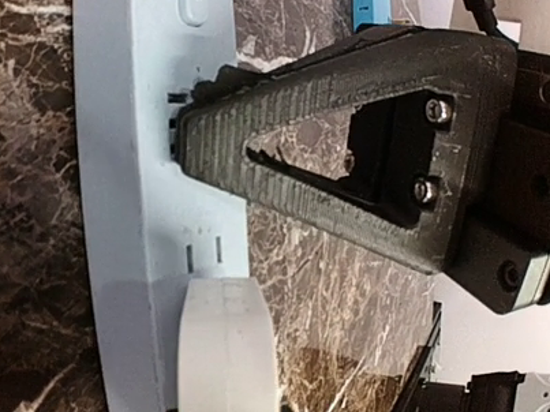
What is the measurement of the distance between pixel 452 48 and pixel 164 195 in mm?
80

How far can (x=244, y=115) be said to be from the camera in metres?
0.105

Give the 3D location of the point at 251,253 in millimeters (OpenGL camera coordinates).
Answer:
(-10, -20, -199)

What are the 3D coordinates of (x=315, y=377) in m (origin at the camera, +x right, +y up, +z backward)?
(0.026, -0.102, -0.268)

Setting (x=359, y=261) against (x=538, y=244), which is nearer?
(x=538, y=244)

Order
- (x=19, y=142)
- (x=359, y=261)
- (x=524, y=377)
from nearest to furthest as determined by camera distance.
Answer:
(x=19, y=142), (x=359, y=261), (x=524, y=377)

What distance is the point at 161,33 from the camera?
0.357ft

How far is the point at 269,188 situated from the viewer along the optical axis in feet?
0.367

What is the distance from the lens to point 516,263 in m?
0.108

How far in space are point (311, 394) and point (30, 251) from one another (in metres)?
0.205

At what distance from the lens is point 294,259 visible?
23.6 cm

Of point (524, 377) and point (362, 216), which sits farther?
point (524, 377)

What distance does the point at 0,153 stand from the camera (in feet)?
0.319

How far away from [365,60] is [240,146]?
36 millimetres

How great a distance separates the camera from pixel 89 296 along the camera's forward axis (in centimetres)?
12.3

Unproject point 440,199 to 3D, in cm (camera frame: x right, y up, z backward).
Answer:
(4.3, 0.1, -11.8)

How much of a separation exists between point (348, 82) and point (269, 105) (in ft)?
0.064

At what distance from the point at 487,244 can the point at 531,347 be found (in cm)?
68.4

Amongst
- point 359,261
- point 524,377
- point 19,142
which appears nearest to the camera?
point 19,142

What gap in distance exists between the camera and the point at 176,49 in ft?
0.372

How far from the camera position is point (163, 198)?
11.3 centimetres

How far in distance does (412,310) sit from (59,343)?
1.499 feet

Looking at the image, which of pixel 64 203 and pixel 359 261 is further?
pixel 359 261
